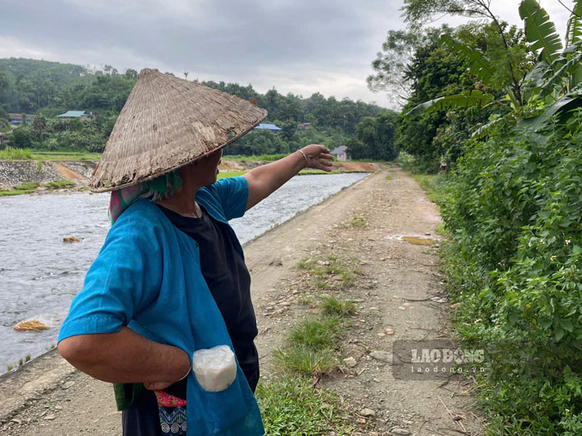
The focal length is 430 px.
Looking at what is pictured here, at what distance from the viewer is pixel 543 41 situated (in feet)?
17.9

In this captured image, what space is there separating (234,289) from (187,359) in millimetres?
327

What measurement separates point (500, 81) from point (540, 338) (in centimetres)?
442

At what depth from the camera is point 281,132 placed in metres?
61.4

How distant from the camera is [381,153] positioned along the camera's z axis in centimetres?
5610

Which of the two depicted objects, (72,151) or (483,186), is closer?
(483,186)

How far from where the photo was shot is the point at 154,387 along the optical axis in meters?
1.26

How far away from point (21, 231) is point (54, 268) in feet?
16.5

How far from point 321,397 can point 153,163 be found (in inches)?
83.1

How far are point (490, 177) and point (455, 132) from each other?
10530 mm

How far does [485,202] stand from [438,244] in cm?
424

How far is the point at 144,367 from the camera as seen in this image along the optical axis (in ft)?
3.83

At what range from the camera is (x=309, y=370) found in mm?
3095

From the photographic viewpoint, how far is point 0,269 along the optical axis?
7.38 m

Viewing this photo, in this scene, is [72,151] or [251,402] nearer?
[251,402]

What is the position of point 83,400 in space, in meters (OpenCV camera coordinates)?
(-1.50, 1.32, 3.08)

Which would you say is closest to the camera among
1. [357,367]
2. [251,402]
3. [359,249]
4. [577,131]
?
[251,402]

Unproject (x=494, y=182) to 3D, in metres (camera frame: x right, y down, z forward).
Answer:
(1.50, -0.27, 3.21)

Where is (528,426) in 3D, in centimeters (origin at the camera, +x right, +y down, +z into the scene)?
(121, 106, 221)

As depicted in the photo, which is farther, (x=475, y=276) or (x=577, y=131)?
(x=475, y=276)

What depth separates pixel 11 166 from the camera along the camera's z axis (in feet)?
82.2

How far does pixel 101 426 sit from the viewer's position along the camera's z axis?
2756mm

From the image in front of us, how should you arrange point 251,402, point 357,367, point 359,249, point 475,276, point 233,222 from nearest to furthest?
point 251,402 < point 357,367 < point 475,276 < point 359,249 < point 233,222
